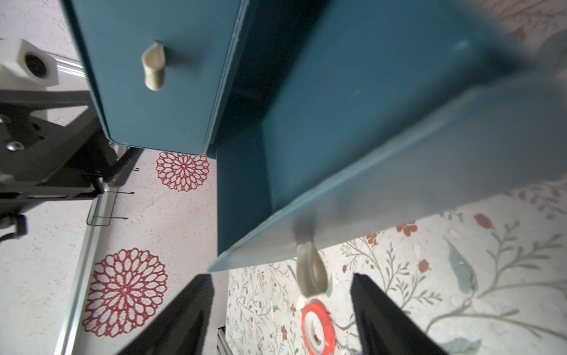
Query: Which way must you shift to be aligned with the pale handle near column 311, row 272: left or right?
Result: Right, judging by the image.
